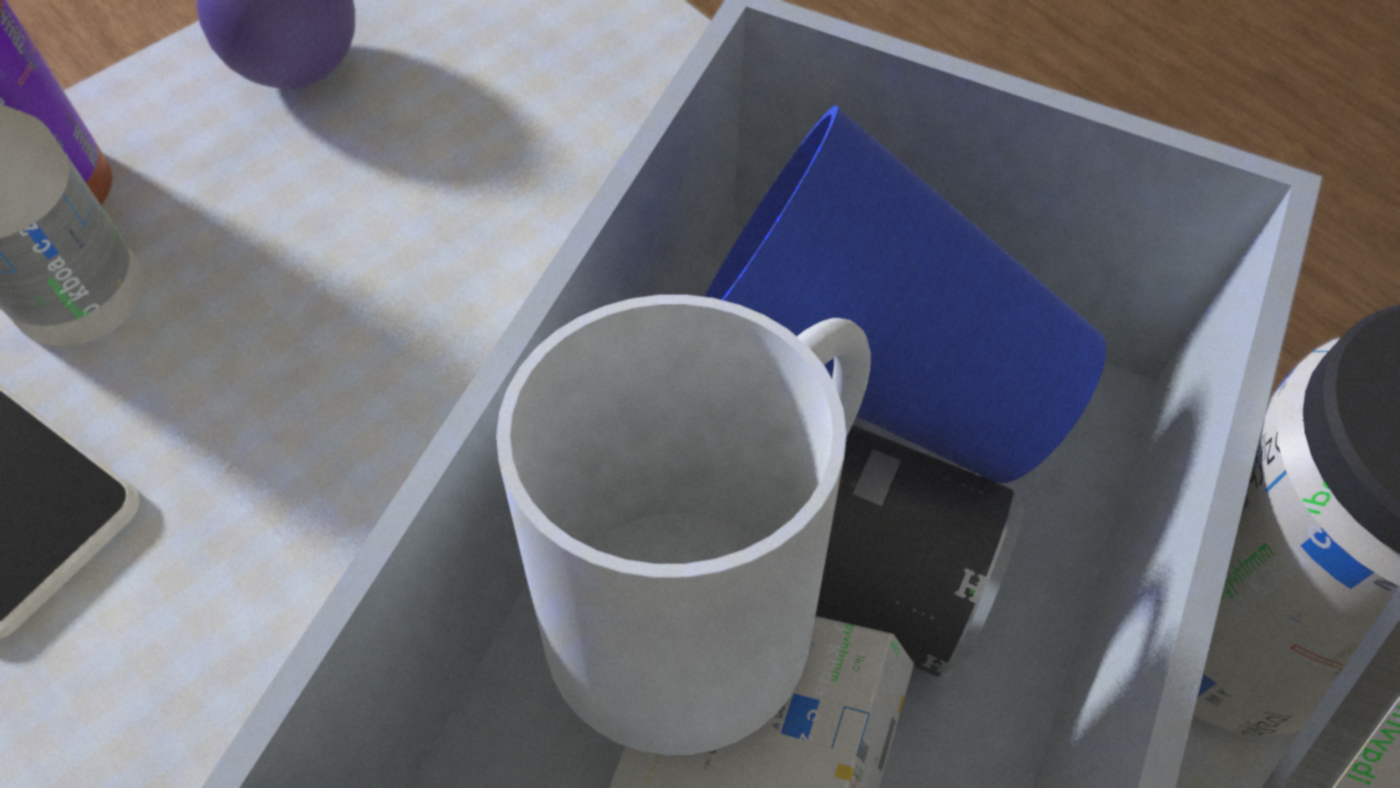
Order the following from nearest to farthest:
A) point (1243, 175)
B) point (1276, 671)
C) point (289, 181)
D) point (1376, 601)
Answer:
point (1376, 601) < point (1276, 671) < point (1243, 175) < point (289, 181)

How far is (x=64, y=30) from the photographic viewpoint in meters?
1.87

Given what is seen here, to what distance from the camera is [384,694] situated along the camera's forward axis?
31.7 centimetres

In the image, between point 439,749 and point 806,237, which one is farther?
point 439,749

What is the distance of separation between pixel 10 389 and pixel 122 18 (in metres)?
1.72

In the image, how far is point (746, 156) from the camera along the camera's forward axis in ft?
1.48

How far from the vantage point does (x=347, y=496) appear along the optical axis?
424 millimetres

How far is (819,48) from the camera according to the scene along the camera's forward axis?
1.276ft

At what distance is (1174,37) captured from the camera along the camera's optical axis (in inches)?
75.00

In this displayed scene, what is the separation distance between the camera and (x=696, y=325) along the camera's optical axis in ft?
0.93

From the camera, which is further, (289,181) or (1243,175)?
(289,181)

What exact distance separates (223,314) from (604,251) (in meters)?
0.20

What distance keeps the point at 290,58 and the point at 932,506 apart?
338 mm

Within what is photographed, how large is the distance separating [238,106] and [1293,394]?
45.2 centimetres

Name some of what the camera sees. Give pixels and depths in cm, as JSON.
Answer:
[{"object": "mug", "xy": [678, 482], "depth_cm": 34.0}]

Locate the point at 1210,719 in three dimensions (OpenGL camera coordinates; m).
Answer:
(0.170, -0.108, -0.378)

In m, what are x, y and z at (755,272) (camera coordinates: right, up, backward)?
(0.016, 0.034, -0.319)

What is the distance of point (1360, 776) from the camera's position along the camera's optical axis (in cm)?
25.6
